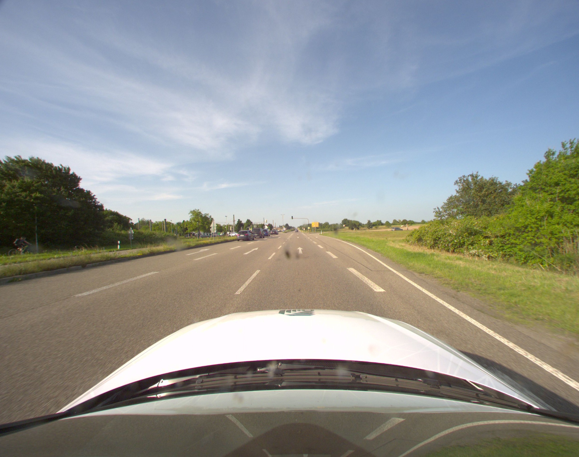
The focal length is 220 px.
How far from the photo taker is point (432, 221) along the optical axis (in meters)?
15.6

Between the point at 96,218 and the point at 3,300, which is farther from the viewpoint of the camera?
the point at 96,218

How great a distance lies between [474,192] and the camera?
68.2 ft

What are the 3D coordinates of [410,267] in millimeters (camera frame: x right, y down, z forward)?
(4329, 1470, 8051)

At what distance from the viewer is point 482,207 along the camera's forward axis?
785 inches

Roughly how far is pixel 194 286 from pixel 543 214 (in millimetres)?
11676

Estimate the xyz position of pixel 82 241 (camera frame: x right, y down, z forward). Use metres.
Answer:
(-29.28, 1.96, 30.10)

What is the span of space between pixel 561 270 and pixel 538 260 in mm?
787

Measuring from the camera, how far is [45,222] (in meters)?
24.6

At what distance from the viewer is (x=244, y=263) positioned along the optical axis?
9.45 meters

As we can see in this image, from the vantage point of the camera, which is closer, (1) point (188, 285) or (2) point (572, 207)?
(1) point (188, 285)

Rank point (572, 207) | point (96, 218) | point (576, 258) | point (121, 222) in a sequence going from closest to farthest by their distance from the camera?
point (576, 258), point (572, 207), point (96, 218), point (121, 222)

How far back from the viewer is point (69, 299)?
4.87m

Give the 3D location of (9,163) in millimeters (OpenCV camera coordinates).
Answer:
(-31223, -6909, 23771)

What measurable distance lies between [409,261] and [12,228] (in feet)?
113

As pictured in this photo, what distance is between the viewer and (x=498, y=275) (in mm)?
6125

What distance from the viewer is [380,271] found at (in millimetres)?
7408

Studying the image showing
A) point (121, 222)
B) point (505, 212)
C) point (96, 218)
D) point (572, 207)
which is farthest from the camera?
point (121, 222)

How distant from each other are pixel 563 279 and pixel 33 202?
121 feet

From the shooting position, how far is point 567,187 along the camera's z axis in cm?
750

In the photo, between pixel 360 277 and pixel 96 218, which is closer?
pixel 360 277

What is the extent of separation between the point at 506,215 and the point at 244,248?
52.1 feet

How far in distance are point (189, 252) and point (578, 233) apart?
18.4 m
